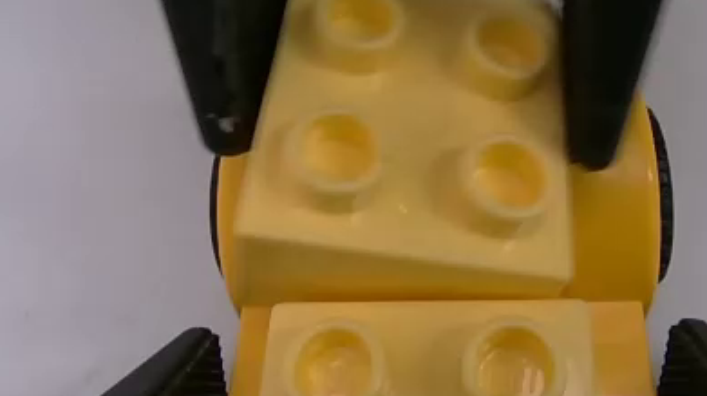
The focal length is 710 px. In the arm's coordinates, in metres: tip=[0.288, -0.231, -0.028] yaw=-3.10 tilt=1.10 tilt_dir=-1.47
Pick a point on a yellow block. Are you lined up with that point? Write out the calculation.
Yellow block: pixel (405, 172)
Going straight down, the gripper lands at: (447, 364)
Offset right in the image ≈ 0.000 m
Offset up in the image ≈ 0.009 m
Image right, in the arm's axes = (cos(yaw), sin(yaw)) = (cos(-3.10), sin(-3.10)) = (-0.999, -0.042)
Image up, in the arm's axes = (-sin(yaw), cos(yaw)) = (0.042, -0.999)
Move = offset right * image right + offset up * image up = 0.000 * (-0.999, -0.042) + 0.009 * (0.042, -0.999) = (0.000, -0.009) m
Target = tip + move = (0.288, -0.231) + (0.000, -0.009) = (0.288, -0.240) m
Length of the move = sqrt(0.000^2 + (-0.009)^2) = 0.009 m
Lined up (within 0.02 m)? 0.009 < 0.02, so yes
